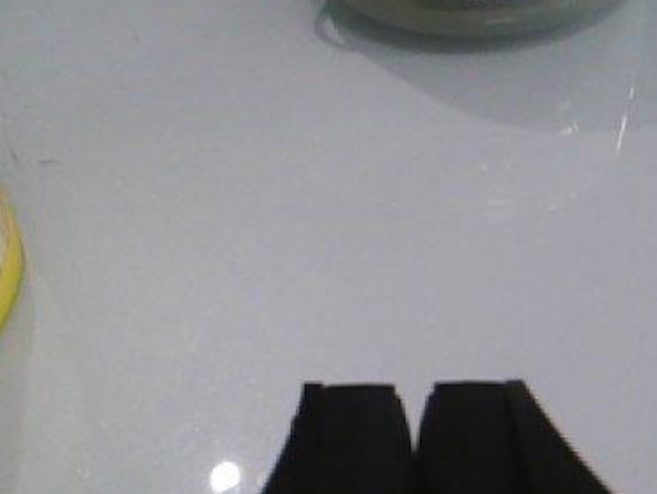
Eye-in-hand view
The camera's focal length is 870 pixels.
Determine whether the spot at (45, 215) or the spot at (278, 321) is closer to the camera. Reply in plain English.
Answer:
The spot at (278, 321) is in front.
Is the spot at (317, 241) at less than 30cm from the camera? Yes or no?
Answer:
no
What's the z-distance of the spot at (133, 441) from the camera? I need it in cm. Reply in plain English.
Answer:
Around 37.9cm.
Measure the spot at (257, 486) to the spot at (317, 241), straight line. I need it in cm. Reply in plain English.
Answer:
I'd say 13.8cm.
